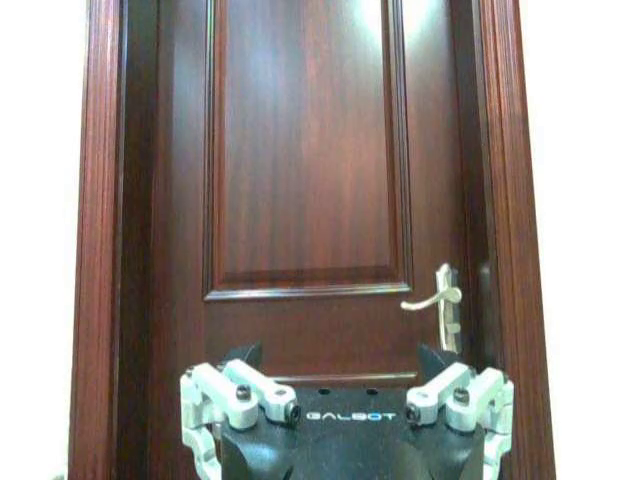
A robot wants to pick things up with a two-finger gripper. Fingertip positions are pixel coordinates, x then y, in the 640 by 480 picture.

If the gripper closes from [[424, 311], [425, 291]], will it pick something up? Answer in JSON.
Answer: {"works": true}

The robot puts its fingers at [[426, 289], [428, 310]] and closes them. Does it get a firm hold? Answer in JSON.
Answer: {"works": true}

